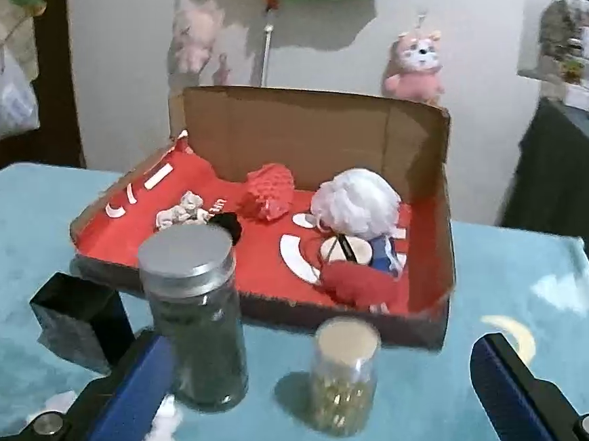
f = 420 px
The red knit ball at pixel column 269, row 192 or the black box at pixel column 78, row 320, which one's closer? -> black box
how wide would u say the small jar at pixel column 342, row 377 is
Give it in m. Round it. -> 0.04
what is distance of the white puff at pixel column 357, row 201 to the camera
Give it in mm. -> 440
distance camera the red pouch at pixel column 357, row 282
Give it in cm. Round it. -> 36
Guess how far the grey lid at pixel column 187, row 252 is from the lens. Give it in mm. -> 224
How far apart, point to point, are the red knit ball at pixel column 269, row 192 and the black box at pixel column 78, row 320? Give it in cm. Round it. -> 26
